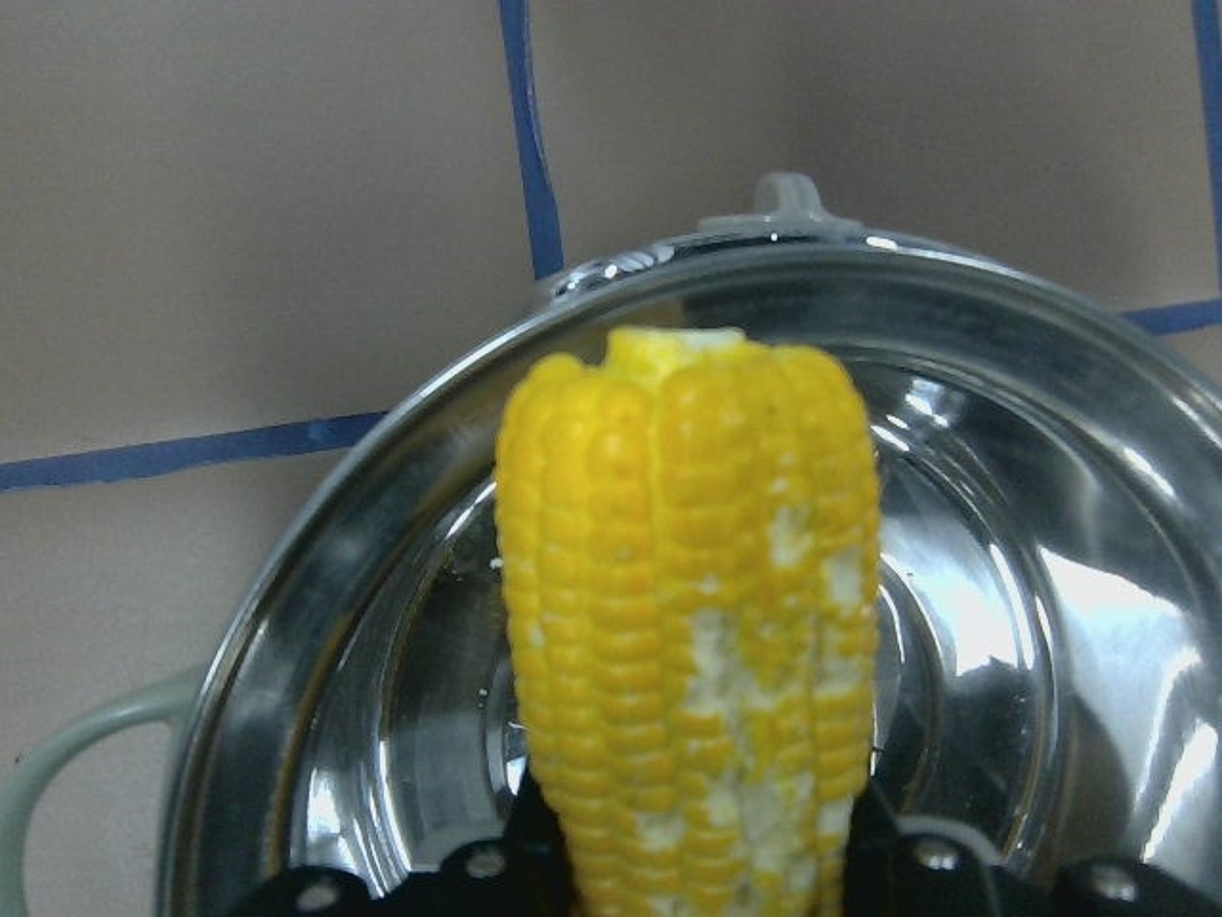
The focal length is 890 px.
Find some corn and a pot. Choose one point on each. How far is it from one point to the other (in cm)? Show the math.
Corn: pixel (690, 486), depth: about 10.4 cm
Pot: pixel (1051, 444), depth: about 20.8 cm
Gap across the image: about 9.2 cm
Depth gap = 20.8 - 10.4 = 10.4 cm
Total distance = sqrt(gap across the image^2 + depth gap^2) = sqrt(9.2^2 + 10.4^2) = 13.9 cm
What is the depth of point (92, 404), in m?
0.286
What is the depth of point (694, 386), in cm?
10.6
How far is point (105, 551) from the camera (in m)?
0.291
